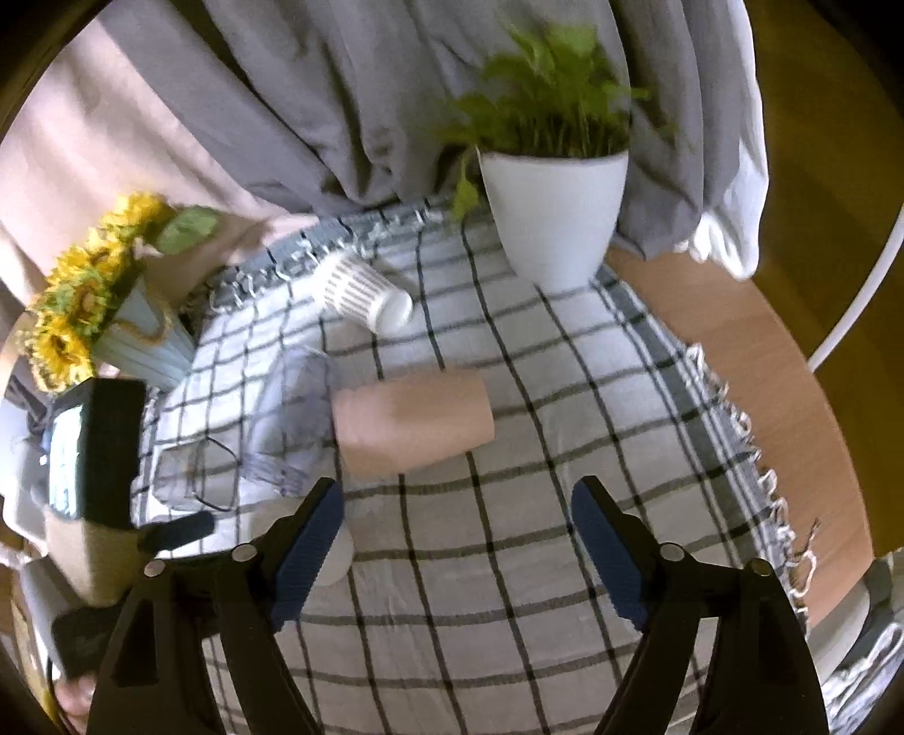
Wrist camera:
Input: Seen from the camera, does reaching the white frosted cup @ (x=346, y=284) from its right put the hand between the green plant @ (x=560, y=103) and the white frosted cup @ (x=346, y=284)? Answer in JSON.
Output: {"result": "yes"}
Input: Would a person facing the camera see the green plant @ (x=560, y=103) to the left of the white frosted cup @ (x=346, y=284)? Answer in JSON.
Output: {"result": "yes"}
